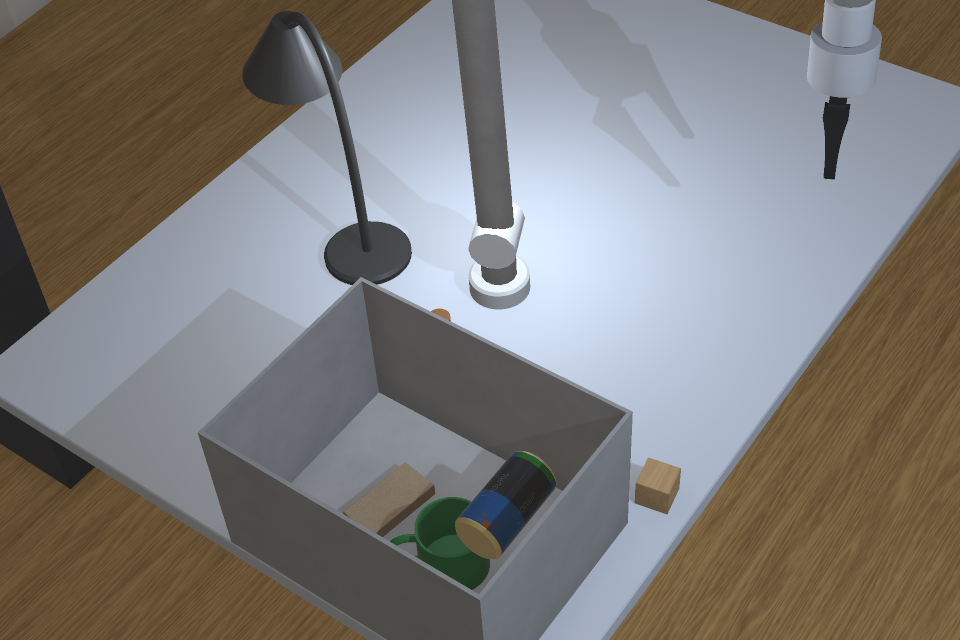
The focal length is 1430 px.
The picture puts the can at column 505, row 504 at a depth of 5.4 ft.
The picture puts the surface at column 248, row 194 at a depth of 7.4 ft.
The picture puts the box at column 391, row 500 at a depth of 5.9 ft.
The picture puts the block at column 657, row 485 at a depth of 5.8 ft.
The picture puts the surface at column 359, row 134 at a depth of 7.7 ft.
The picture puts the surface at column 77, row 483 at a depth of 9.5 ft.
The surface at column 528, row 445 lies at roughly 5.9 ft from the camera.
